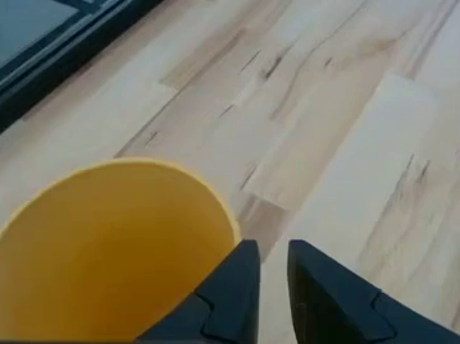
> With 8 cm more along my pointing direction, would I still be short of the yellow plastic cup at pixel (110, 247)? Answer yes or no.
No.
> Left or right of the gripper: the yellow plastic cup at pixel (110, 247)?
Left.
